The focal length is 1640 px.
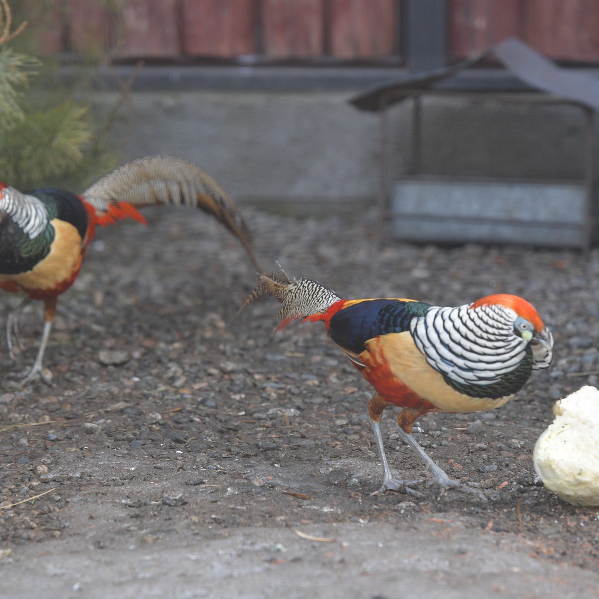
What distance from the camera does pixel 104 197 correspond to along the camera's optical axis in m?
7.61

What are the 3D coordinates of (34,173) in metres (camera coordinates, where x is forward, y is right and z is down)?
(8.78, -1.42, -0.67)

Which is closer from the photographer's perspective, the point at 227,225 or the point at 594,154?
the point at 227,225

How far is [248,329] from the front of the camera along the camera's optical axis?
28.3 feet

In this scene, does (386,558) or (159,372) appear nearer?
(386,558)

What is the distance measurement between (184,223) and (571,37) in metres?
3.21

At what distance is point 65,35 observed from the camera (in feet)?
40.1

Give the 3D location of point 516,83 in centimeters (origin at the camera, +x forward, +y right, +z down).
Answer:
(1188, 157, -156)

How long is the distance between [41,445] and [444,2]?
6.84 metres

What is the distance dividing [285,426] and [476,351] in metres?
1.98

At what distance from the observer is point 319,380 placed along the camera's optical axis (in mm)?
7352

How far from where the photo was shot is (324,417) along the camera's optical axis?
6582 millimetres

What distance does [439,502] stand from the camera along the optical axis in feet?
16.7

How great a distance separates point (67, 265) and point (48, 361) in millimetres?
899

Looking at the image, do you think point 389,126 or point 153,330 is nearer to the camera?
point 153,330

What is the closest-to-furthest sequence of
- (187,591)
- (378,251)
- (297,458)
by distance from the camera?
(187,591) < (297,458) < (378,251)

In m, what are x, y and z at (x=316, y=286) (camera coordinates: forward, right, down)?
(5.64, 0.06, -0.05)

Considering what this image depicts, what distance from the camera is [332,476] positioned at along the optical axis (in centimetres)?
548

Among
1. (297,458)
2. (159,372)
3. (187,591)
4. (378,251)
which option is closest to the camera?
(187,591)

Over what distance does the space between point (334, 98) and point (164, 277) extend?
2.84 metres

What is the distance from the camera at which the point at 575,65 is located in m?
11.9

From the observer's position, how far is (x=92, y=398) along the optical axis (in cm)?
696

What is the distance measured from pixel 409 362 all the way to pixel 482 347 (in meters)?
0.33
